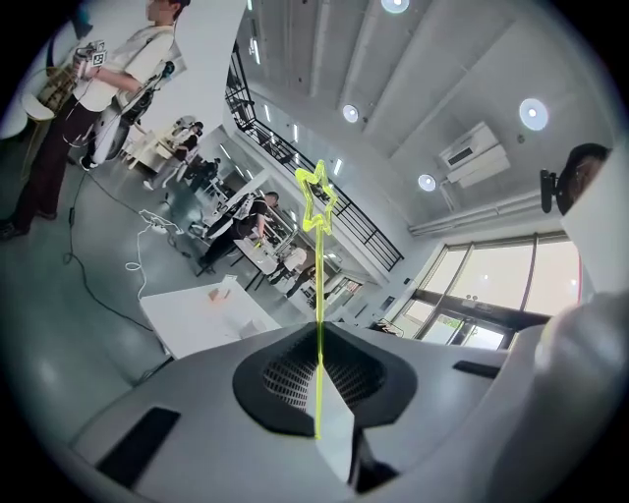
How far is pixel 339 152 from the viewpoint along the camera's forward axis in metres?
5.279

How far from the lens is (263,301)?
9.821 feet

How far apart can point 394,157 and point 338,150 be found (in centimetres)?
218.5

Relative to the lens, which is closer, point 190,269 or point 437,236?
point 190,269

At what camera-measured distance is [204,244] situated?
2.614m

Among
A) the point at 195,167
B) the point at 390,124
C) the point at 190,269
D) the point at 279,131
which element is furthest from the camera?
the point at 279,131

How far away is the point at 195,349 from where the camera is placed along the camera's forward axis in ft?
1.197

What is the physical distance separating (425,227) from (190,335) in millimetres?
5887

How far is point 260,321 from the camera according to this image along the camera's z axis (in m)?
0.662

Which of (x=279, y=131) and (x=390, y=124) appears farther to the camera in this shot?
(x=279, y=131)

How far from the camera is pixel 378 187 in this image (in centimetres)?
502.9

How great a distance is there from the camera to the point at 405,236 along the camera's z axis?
5.023 metres

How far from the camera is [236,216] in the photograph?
6.449 feet

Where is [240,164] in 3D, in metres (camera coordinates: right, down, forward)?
(-3.427, -3.866, 5.702)

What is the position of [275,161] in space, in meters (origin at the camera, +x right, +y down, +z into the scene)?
(-1.378, -2.994, 4.470)

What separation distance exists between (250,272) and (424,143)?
6263 millimetres

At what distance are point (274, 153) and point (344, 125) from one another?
311.4 centimetres

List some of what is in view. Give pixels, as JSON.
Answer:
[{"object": "star stick", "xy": [317, 212]}]
